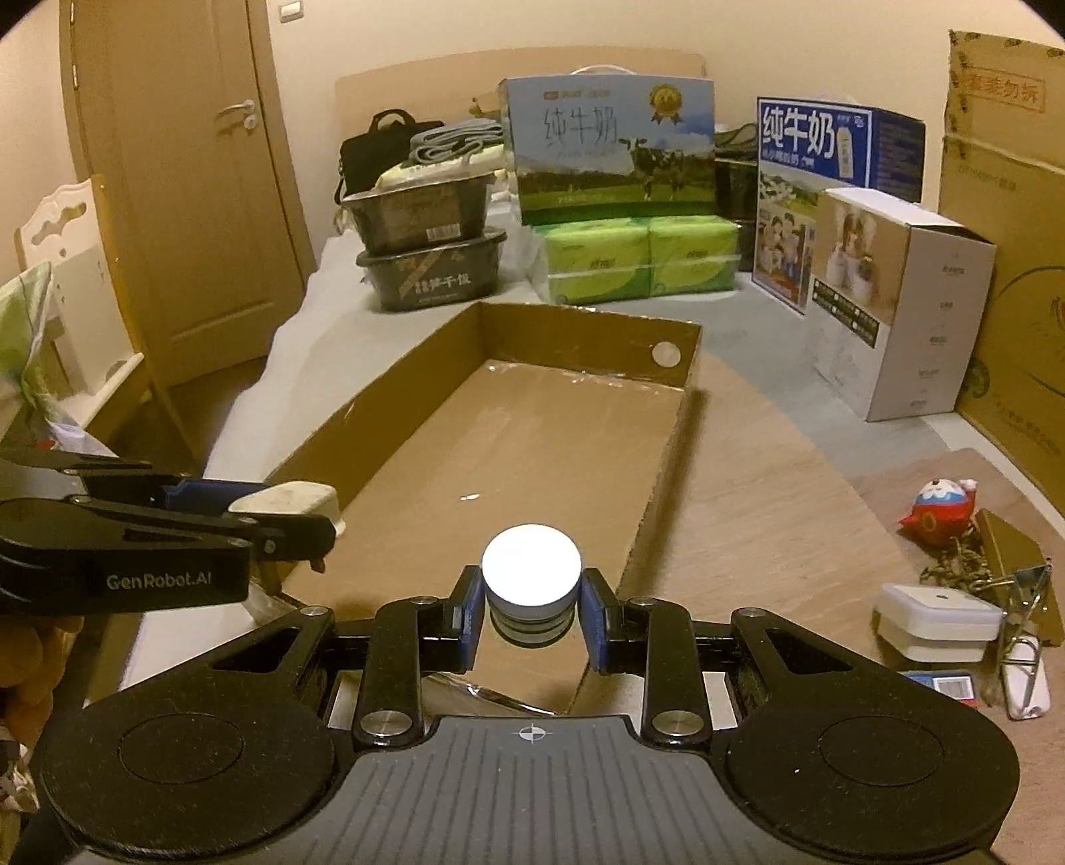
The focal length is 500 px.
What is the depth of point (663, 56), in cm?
133.2
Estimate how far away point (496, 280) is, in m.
0.67
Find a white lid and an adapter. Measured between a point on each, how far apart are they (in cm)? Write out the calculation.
White lid: at (531, 566), depth ≈ 12.3 cm
Adapter: at (293, 501), depth ≈ 19.2 cm
Offset across the image ≈ 10.0 cm
Depth offset = 19.2 - 12.3 = 6.9 cm
Distance = √(offset across the image² + depth offset²) = √(10.0² + 6.9²) = 12.1 cm
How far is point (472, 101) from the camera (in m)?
1.30
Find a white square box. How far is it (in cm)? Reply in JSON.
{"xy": [939, 623], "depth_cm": 16.8}
